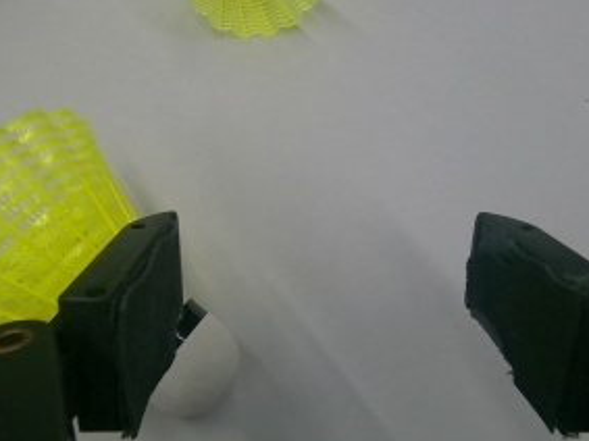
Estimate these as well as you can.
Point (86, 223) further away than point (71, 362)?
Yes.
Which has the lower depth value, point (408, 121) or point (371, 298)?
Point (371, 298).
From the viewpoint of this shot, is point (329, 215) under 84 mm away?
No.
Can you measure point (367, 69) to point (86, 223)?
153 mm.
Estimate the camera's range to point (338, 302).
149 mm.
